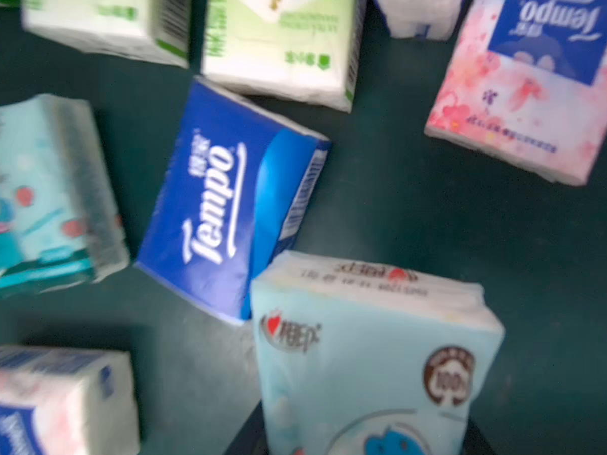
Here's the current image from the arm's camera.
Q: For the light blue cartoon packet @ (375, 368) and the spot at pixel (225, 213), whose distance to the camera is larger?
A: The more distant is the spot at pixel (225, 213).
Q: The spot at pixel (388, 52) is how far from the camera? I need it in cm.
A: Close to 13.9 cm.
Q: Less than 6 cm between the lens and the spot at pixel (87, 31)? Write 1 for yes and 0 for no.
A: 0
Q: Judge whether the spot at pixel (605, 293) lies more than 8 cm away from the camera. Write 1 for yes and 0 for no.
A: 1
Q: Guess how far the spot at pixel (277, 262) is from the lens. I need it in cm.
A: That's 7.8 cm.
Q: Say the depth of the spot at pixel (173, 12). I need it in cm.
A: Looks like 14.1 cm.
